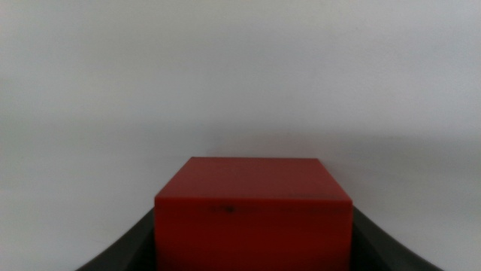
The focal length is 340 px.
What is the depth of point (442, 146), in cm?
12.5
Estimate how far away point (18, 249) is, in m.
0.17
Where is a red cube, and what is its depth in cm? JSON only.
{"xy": [253, 212], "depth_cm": 9.2}
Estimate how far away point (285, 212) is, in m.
0.09
